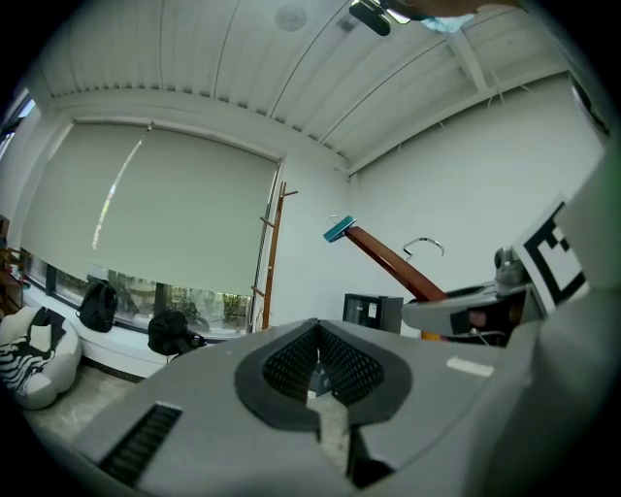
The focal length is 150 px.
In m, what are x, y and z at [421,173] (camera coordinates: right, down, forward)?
(1.083, -0.744, 1.177)

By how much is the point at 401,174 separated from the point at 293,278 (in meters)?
1.604

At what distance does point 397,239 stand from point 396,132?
1.231 m

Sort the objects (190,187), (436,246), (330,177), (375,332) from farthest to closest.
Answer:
1. (330,177)
2. (190,187)
3. (436,246)
4. (375,332)

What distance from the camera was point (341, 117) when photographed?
4.371 feet

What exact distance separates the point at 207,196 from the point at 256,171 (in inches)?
24.83

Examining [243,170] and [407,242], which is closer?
[407,242]

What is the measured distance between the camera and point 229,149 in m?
1.384

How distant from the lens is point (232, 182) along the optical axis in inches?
54.46

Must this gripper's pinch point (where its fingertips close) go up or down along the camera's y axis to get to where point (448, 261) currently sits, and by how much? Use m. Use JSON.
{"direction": "down", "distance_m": 0.055}

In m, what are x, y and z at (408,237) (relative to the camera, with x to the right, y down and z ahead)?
(0.907, -0.098, 1.244)

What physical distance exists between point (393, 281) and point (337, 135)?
72.33 inches

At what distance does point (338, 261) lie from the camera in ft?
5.585

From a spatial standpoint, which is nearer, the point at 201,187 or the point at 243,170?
the point at 201,187

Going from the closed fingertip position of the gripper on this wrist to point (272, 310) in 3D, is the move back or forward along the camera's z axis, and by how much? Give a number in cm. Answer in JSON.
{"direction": "forward", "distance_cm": 111.0}

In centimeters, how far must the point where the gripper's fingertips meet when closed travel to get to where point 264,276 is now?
123.4

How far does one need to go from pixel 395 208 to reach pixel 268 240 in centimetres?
134.6

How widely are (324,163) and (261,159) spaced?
826 mm

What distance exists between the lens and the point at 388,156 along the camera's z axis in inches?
61.12

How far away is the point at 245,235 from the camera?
4.630 ft

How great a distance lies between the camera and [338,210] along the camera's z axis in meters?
1.829

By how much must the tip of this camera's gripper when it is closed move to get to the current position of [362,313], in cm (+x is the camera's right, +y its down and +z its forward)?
(38.3, 46.5, 96.5)

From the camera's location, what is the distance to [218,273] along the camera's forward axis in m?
1.224

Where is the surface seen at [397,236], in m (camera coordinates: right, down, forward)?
(0.847, -0.114, 1.356)

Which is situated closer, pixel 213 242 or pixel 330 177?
pixel 213 242

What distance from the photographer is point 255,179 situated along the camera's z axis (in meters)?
1.529

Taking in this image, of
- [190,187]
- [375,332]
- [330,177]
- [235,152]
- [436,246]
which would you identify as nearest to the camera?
[375,332]
